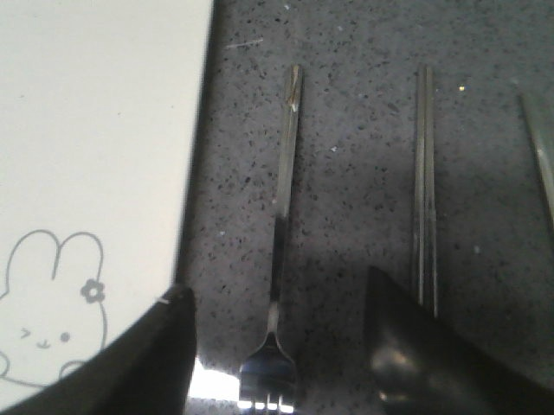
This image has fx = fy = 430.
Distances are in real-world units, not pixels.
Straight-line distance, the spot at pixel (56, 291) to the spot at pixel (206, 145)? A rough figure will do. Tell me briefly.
That's roughly 101 millimetres.

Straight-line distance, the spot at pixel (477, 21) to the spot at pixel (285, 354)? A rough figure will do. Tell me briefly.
That's roughly 195 millimetres.

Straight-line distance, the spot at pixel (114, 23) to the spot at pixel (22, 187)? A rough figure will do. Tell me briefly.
That's roughly 101 millimetres.

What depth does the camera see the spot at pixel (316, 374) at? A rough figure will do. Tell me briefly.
The depth is 191 millimetres.

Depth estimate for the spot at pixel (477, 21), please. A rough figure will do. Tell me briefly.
I'd say 226 millimetres.

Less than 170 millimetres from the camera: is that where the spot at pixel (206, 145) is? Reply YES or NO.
NO

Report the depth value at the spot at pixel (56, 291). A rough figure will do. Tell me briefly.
207 millimetres.

